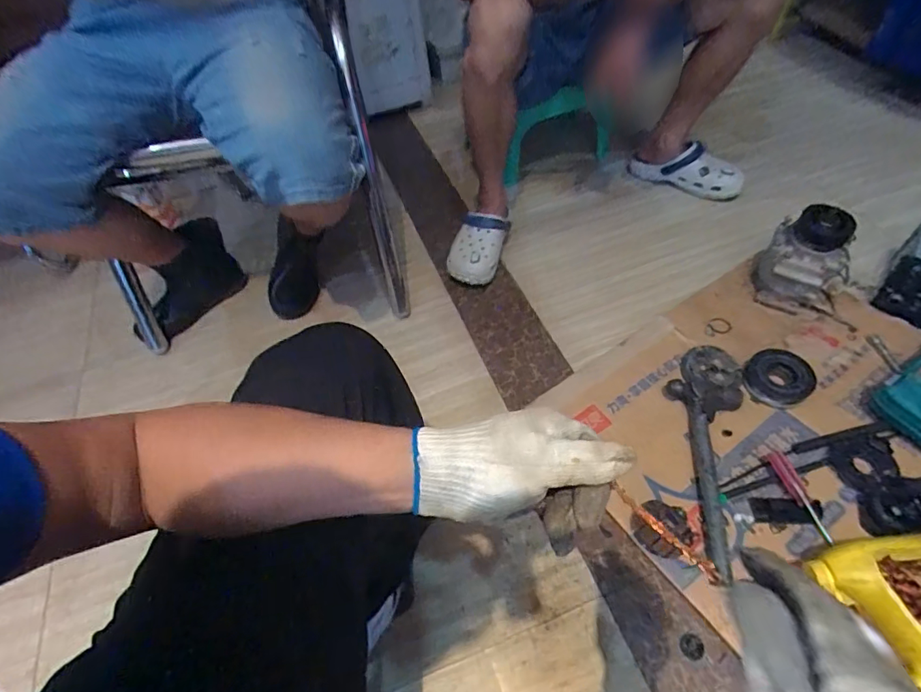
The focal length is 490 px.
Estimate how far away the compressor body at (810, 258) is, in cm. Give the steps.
Opposite edges: (815, 203), (816, 311)
Actual size ≈ 20.8 cm
Apparent size = √((816 - 815)² + (311 - 203)²) = 108 px
Distance = focal length · actual size / apparent size = 490 · 20.8 / 108 = 94.4 cm
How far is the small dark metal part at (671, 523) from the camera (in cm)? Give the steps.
Opposite edges: (633, 533), (694, 533)
Actual size ≈ 8.9 cm
Apparent size = 694 - 633 = 61 px
Distance = focal length · actual size / apparent size = 490 · 8.9 / 61 = 71.5 cm
